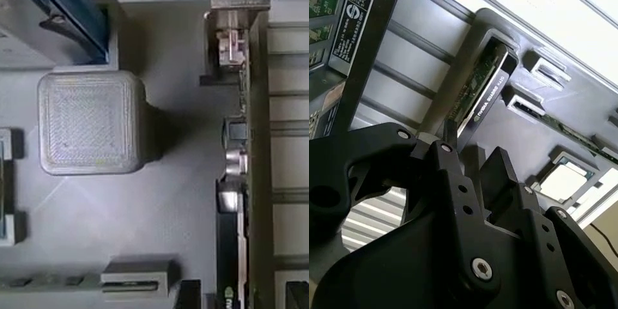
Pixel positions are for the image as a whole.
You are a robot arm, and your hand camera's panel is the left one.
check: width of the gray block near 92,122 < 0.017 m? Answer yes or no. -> No.
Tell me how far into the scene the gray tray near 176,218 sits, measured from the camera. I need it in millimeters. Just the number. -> 270
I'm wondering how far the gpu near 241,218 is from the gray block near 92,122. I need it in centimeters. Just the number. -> 8.6
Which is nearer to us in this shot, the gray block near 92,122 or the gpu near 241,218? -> gray block
